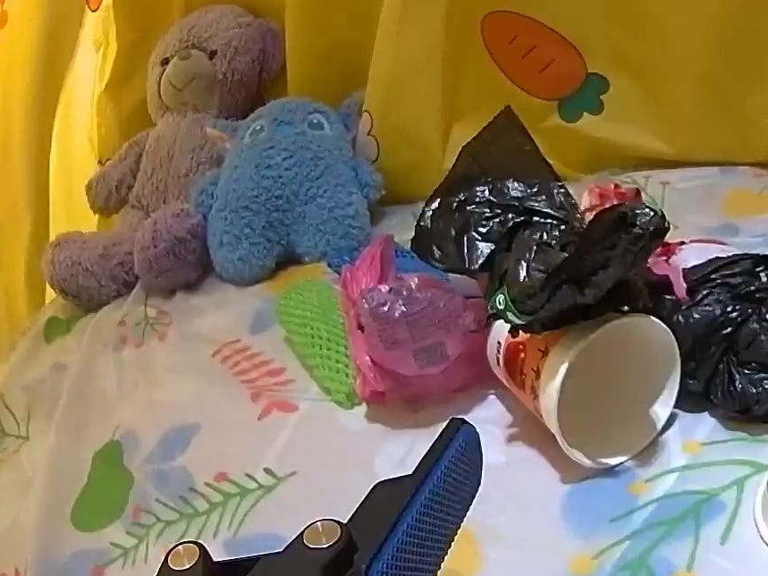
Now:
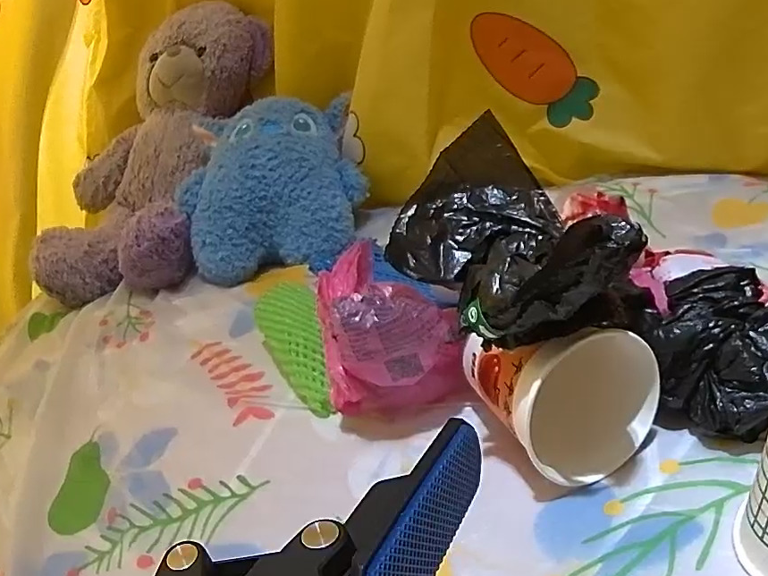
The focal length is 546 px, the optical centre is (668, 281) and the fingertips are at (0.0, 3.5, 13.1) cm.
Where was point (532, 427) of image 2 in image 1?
[560, 409]
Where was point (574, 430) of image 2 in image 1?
[598, 413]
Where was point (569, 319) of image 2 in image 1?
[597, 303]
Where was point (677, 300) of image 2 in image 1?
[695, 286]
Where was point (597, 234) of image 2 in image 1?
[623, 220]
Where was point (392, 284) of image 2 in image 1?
[417, 275]
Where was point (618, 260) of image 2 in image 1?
[642, 245]
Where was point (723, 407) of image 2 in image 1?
[742, 388]
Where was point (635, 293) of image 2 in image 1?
[654, 280]
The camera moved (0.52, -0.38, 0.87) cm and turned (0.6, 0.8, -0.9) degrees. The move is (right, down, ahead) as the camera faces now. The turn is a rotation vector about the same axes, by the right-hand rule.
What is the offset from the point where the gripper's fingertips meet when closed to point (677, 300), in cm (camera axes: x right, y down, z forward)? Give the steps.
Match in image 1: (695, 286)
Lens distortion: small
With the camera's turn undone = (695, 286) rotated by (-0.6, -0.8, 0.9) degrees = (687, 292)
Shift in x = 687 - 677 = 10 px
Pixels from centre = 687 - 668 = 19 px
Depth = (focal length · move right - pixels from centre · move ahead) / shift = (546 · 0.52 - 19 · 0.87) / 10 = (283.92 - 16.53) / 10 = 267.39 / 10 = 26.7 cm
Right of the camera = (x - centre x) · depth / focal length = (677 - 668) · 26.7 / 546 = 0.4 cm
Down from the camera = (y - centre y) · depth / focal length = (300 - 281) · 26.7 / 546 = 0.9 cm
Offset = (right, down, depth) - fingertips = (0.4, 0.9, 26.7) - (0.0, 3.5, 13.1) = (0.4, -2.6, 13.6) cm
Would closing now pinch that exact spot? no
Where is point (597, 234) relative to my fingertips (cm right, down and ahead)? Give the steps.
Match in image 1: (623, 220)
Lens distortion: small
With the camera's turn undone = (623, 220) rotated by (-0.6, -0.8, 0.9) degrees = (616, 225)
Shift in x = 616 - 597 = 19 px
Pixels from centre = 616 - 668 = -52 px
Depth = (focal length · move right - pixels from centre · move ahead) / shift = (546 · 0.52 - (-52) · 0.87) / 19 = (283.92 - (-45.24)) / 19 = 329.16 / 19 = 17.3 cm
Right of the camera = (x - centre x) · depth / focal length = (597 - 668) · 17.3 / 546 = -2.2 cm
Down from the camera = (y - centre y) · depth / focal length = (234 - 281) · 17.3 / 546 = -1.5 cm
Offset = (right, down, depth) - fingertips = (-2.2, -1.5, 17.3) - (0.0, 3.5, 13.1) = (-2.2, -5.0, 4.2) cm
Would closing now pinch that exact spot? no
